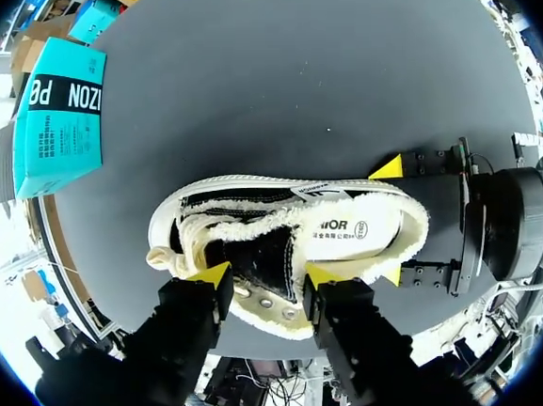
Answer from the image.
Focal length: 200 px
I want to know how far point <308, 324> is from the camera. 10.1 cm.
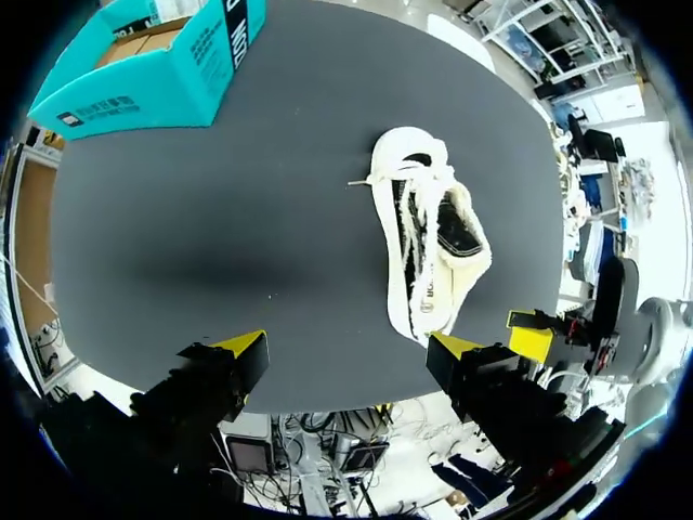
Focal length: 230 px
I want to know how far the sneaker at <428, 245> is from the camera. 18.1 cm.
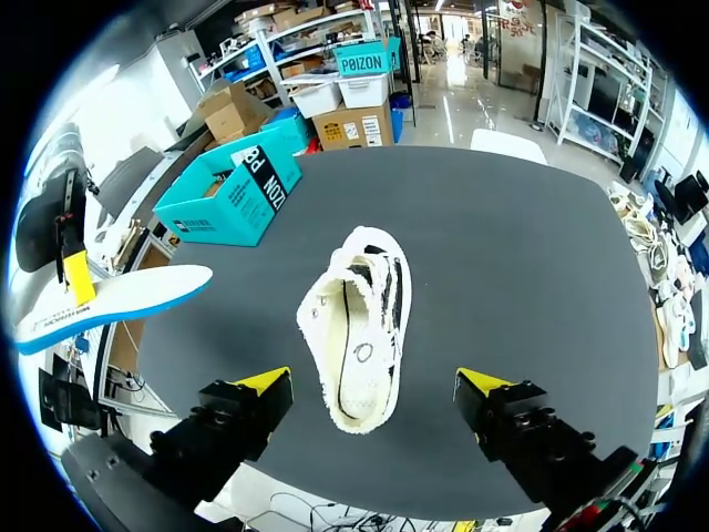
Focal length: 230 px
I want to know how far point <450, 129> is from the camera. 189.7 cm.
